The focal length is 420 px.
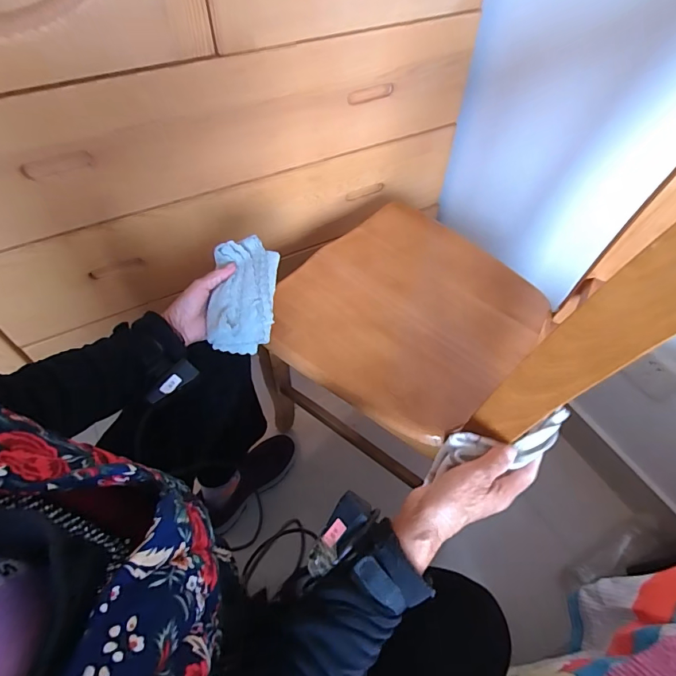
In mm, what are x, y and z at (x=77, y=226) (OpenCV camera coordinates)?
(-413, -176, 663)

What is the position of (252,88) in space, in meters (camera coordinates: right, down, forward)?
(-0.130, -0.377, 0.634)

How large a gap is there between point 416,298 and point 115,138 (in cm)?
50.0

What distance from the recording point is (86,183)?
62.6cm

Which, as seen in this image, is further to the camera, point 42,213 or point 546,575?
point 546,575

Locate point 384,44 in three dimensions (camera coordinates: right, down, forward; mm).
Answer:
(75, -472, 674)

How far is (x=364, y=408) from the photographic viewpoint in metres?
0.564

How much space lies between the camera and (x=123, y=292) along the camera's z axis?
787 millimetres

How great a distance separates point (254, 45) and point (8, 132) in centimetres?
34.5

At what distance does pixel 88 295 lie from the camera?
758 millimetres

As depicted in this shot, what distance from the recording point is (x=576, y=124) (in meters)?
0.702

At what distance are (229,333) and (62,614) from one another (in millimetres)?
373

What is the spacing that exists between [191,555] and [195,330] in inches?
12.70

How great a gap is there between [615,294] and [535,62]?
2.040 ft

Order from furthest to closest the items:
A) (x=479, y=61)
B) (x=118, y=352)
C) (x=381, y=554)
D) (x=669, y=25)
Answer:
(x=479, y=61), (x=669, y=25), (x=118, y=352), (x=381, y=554)

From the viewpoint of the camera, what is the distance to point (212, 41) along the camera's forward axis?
56.8 cm

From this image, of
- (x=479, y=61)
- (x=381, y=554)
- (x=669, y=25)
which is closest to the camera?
(x=381, y=554)

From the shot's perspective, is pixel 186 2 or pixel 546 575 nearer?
pixel 186 2

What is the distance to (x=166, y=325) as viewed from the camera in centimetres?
51.8

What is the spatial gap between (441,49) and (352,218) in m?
0.341

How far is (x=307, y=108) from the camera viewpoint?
69.7 cm

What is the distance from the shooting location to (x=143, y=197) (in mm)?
679

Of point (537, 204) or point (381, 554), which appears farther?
point (537, 204)
